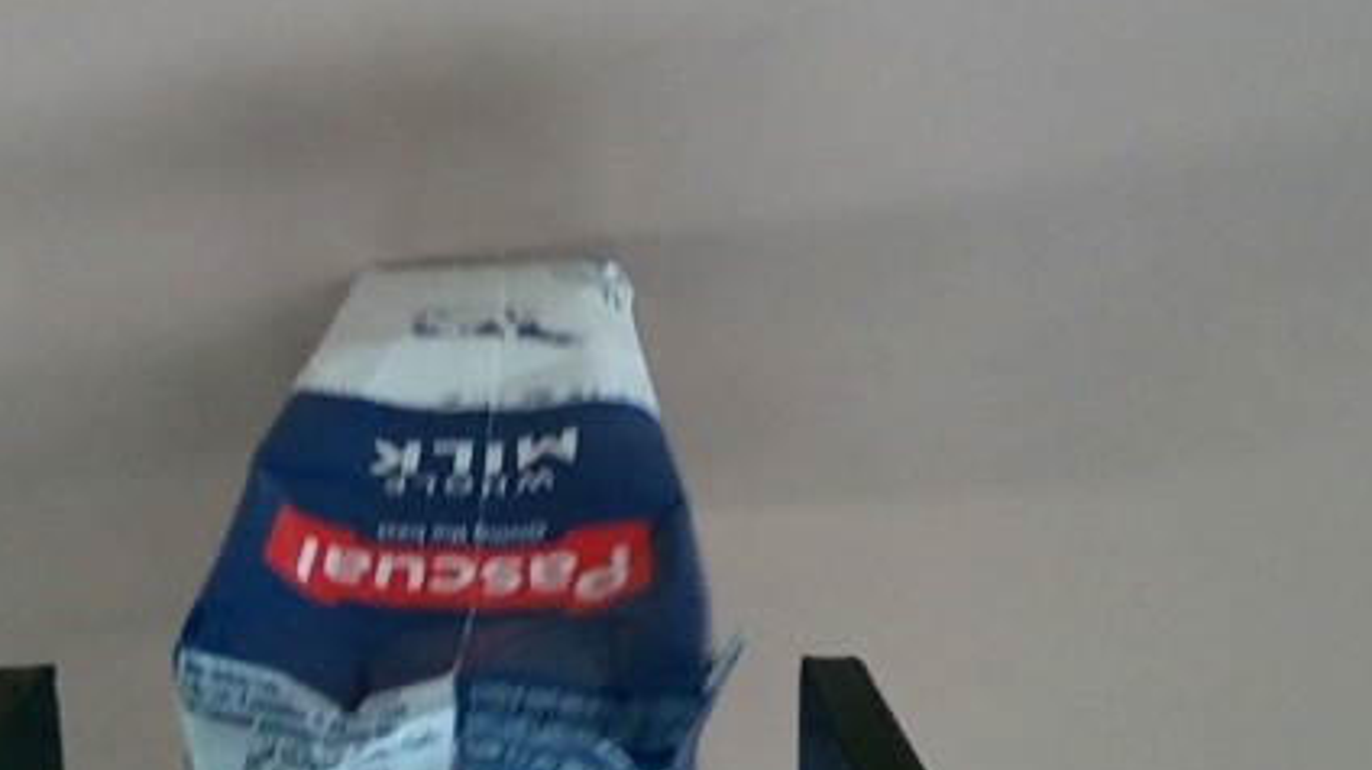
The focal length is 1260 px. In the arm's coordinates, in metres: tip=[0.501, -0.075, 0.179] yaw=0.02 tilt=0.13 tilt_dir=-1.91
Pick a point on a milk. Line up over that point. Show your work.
Milk: pixel (457, 626)
Where the gripper would land: (430, 680)
Gap right in the image ≈ 0.004 m
Gap up in the image ≈ 0.011 m
Image right, in the arm's axes = (cos(yaw), sin(yaw)) = (cos(0.02), sin(0.02)) = (1.000, 0.020)
Image up, in the arm's axes = (-sin(yaw), cos(yaw)) = (-0.020, 1.000)
Move = gap right * image right + gap up * image up = 0.004 * (1.000, 0.020) + 0.011 * (-0.020, 1.000) = (0.004, 0.011) m
New position = tip + move = (0.501, -0.075) + (0.004, 0.011) = (0.505, -0.064) m
Distance to move = sqrt(0.004^2 + 0.011^2) = 0.012 m
Lined up already (within 0.02 m)? 0.012 < 0.02, so yes
